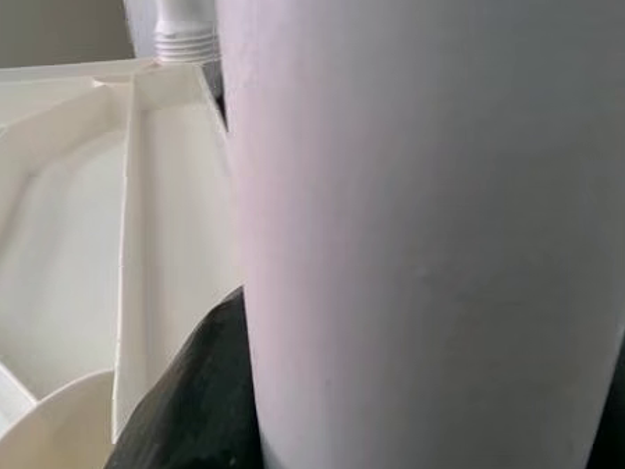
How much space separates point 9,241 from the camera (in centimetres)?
28.9

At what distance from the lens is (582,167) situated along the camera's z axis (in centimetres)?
4.6

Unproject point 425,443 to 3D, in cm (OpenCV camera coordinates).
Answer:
(1.0, 1.9, 5.0)

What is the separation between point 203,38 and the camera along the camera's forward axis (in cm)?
50.6

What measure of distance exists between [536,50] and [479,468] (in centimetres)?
3.7

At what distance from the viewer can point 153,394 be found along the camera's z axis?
0.212 ft

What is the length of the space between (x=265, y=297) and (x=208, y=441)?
16mm

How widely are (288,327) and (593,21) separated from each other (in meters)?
0.036

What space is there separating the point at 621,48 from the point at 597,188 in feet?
0.039

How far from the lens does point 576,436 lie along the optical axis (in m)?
0.053

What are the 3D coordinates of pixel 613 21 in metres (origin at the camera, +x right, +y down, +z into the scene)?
(0.023, -0.016, 0.041)

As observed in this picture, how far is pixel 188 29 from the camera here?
0.493 metres

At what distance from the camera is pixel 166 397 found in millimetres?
62

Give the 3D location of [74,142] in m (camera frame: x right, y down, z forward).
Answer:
(-0.163, -0.063, 0.393)

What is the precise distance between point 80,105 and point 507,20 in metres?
0.432

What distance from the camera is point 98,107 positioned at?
1.407 feet

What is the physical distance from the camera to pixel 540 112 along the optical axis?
4.4 centimetres

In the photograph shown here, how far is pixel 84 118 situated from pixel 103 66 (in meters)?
0.086
